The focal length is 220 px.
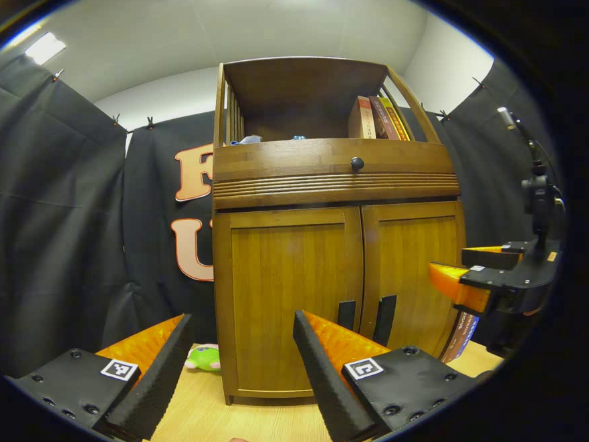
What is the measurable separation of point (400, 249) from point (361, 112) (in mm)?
500

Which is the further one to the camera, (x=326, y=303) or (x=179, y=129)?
(x=179, y=129)

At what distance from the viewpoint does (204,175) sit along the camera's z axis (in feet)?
2.930

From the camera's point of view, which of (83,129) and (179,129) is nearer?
(83,129)

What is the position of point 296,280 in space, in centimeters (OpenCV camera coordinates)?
(0.7, 12.3, 38.0)

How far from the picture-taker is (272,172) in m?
0.403

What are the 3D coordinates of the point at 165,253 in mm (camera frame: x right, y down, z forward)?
(-598, 179, 863)

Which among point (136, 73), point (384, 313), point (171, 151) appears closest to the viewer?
point (384, 313)

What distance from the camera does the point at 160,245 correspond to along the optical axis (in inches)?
34.07

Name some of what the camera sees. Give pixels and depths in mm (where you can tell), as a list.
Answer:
- small green toy (204, 358): 495 mm
- wooden worktop (202, 416)

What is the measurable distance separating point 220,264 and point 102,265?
2.323 ft

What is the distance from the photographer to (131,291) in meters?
0.727

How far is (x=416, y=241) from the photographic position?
0.428 m

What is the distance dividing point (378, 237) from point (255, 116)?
76.4 centimetres

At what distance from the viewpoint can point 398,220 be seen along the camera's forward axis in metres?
0.415

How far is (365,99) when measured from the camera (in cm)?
61.8

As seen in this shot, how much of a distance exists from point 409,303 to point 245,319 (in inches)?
14.46

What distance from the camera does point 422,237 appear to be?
17.00 inches
